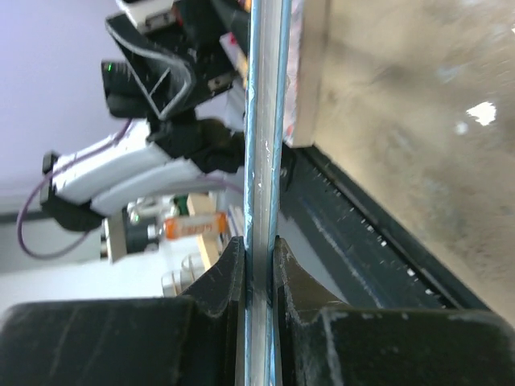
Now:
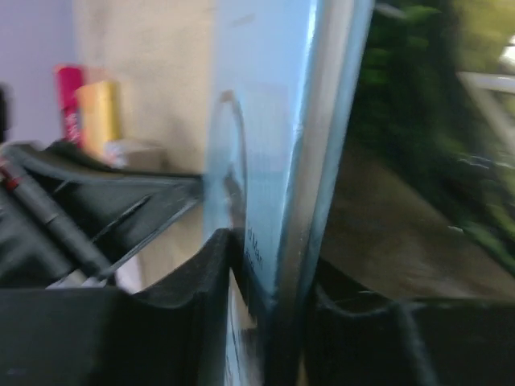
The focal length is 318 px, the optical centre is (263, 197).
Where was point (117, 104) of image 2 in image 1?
out of view
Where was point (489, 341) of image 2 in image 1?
on the gripper
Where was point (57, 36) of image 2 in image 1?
out of view
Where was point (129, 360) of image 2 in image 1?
on the gripper
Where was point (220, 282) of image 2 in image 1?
on the gripper
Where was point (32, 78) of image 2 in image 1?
out of view
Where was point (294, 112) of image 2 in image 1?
out of view
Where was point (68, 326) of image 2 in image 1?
on the gripper
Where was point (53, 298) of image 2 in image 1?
on the gripper
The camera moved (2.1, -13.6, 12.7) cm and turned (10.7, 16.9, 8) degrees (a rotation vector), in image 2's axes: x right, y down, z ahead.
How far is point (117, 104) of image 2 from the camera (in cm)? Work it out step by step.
Match in image 1: out of view, so can't triangulate
Estimated depth ≈ 37.2 cm
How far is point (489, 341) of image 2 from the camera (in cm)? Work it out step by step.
Match in image 1: it moves with the camera, so can't triangulate
Estimated depth ≈ 3.0 cm
